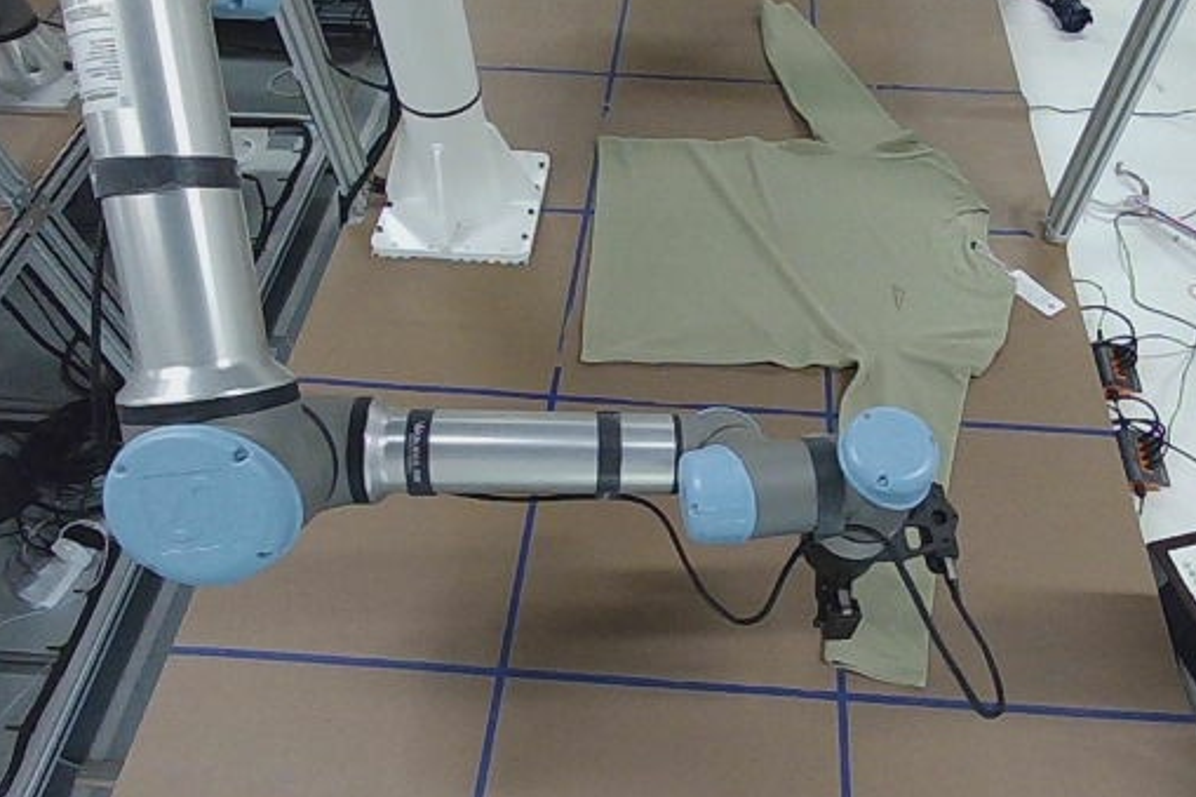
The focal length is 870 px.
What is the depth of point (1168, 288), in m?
1.520
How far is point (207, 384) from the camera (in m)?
0.570
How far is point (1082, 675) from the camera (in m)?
1.020
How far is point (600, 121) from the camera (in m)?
1.626
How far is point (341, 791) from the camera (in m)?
0.945
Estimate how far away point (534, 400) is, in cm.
125.0
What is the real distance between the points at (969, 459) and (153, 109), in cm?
101.0
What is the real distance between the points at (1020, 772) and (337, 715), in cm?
77.0
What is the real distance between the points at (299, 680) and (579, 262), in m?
0.745
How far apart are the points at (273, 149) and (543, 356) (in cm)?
191.3
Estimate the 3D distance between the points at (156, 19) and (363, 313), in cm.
82.3
